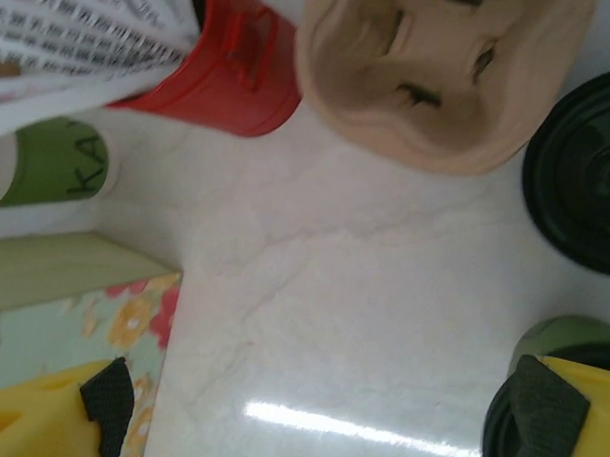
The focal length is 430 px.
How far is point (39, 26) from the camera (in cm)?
20.6
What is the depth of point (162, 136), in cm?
34.8
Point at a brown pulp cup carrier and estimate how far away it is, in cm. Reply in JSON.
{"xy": [434, 59], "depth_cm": 21.2}
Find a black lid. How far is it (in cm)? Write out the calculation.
Pixel: (597, 156)
Opposite edges: (596, 79), (596, 269)
Apparent span = 269 - 79 = 190 px
Physical span ≈ 8.2 cm
Depth = focal length * physical span / apparent span = 430 * 8.2 / 190 = 18.6 cm
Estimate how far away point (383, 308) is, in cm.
28.1
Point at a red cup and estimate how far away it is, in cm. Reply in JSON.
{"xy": [235, 85], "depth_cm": 23.1}
